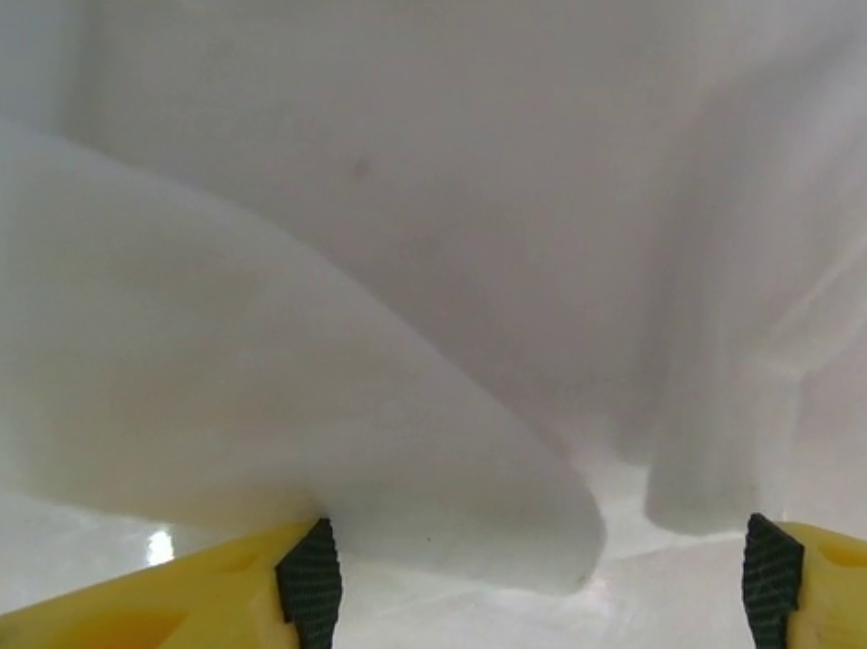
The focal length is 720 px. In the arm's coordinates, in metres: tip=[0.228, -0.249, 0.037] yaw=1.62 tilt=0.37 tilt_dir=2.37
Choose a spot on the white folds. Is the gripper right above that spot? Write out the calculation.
White folds: pixel (491, 219)
Spot straight below the gripper: (508, 499)
Gap right in the picture ≈ 0.000 m
Gap up in the picture ≈ 0.042 m
Picture right, in the arm's axes = (cos(yaw), sin(yaw)) = (cos(1.62), sin(1.62)) = (-0.049, 0.999)
Picture up, in the arm's axes = (-sin(yaw), cos(yaw)) = (-0.999, -0.049)
Move = gap right × picture right + gap up × picture up = 0.000 × (-0.049, 0.999) + 0.042 × (-0.999, -0.049) = (-0.042, -0.002) m
New position = tip + move = (0.228, -0.249) + (-0.042, -0.002) = (0.186, -0.251) m
Length of the move = √((-0.042)² + (-0.002)²) = 0.042 m
Lined up (within 0.02 m)? 0.042 ≥ 0.02, so no
